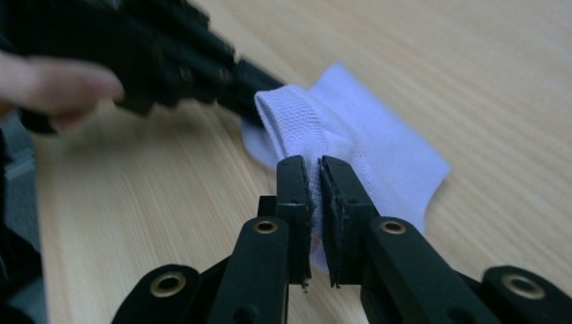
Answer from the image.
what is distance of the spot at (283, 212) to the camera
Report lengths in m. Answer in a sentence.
In camera coordinates, the spot at (283, 212) has a depth of 0.072 m.
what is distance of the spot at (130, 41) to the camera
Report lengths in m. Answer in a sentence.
In camera coordinates, the spot at (130, 41) has a depth of 0.116 m.
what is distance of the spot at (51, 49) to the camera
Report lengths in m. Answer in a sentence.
In camera coordinates, the spot at (51, 49) has a depth of 0.112 m.
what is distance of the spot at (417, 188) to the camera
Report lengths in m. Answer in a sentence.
In camera coordinates, the spot at (417, 188) has a depth of 0.124 m.
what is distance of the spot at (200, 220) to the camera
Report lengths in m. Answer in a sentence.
In camera coordinates, the spot at (200, 220) has a depth of 0.151 m.
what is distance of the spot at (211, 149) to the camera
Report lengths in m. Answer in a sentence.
In camera coordinates, the spot at (211, 149) has a depth of 0.178 m.
